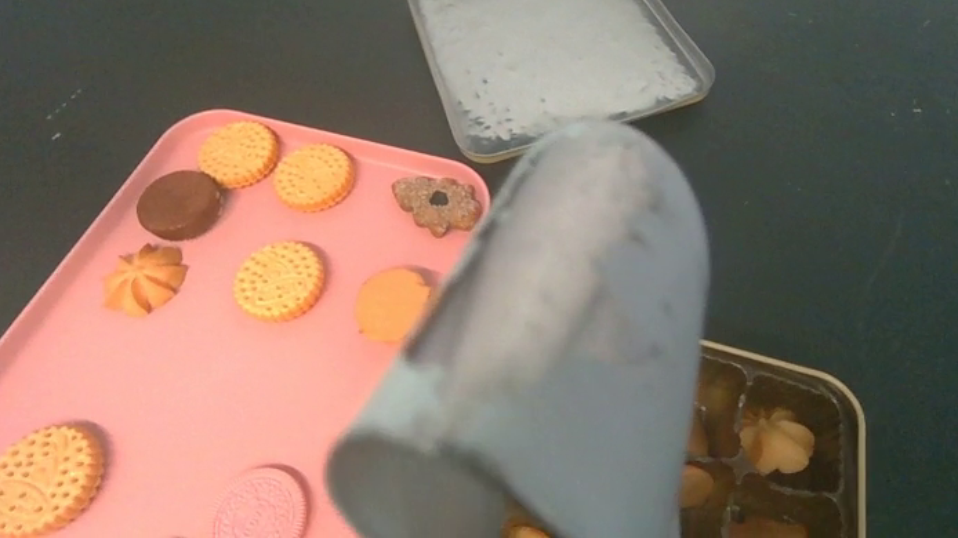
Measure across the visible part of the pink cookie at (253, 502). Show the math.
True span ≈ 3.9 cm
Edge pixels: (220, 502), (305, 502)
Apparent span = 305 - 220 = 85 px
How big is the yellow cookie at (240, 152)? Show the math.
True span ≈ 4.7 cm
Edge pixels: (218, 183), (261, 124)
Apparent span = sqrt((261 - 218)^2 + (183 - 124)^2) = 73 px
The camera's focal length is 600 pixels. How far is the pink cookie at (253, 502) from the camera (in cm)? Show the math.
Depth = focal length * true span / apparent span = 600 * 3.9 / 85 = 27.5 cm
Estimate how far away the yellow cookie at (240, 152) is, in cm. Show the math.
Depth = focal length * true span / apparent span = 600 * 4.7 / 73 = 38.6 cm
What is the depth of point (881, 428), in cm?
29.5
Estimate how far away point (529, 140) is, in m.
0.390
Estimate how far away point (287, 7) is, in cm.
46.9
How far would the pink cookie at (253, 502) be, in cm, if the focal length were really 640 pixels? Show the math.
Depth = focal length * true span / apparent span = 640 * 3.9 / 85 = 29.4 cm
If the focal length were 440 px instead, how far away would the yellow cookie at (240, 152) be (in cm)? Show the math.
Depth = focal length * true span / apparent span = 440 * 4.7 / 73 = 28.3 cm
